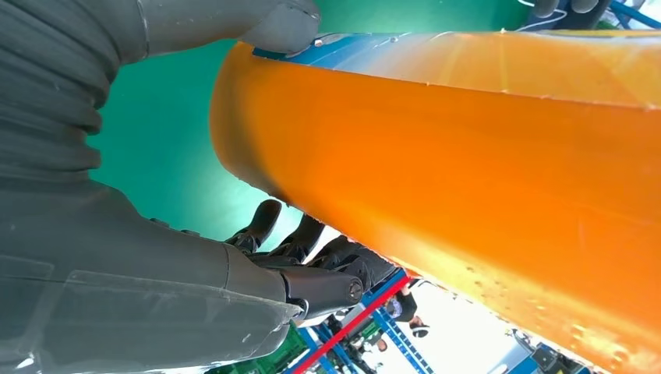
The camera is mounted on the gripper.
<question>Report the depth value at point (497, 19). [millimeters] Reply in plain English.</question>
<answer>Seen from the camera, point (497, 19) lies at a depth of 579 mm.</answer>
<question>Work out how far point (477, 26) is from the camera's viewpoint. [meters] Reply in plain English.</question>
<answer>The z-distance from the camera to point (477, 26) is 0.559 m.</answer>
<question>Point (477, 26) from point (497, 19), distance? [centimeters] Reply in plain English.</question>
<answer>The 3D distance between point (477, 26) and point (497, 19) comes to 5.4 cm.</answer>
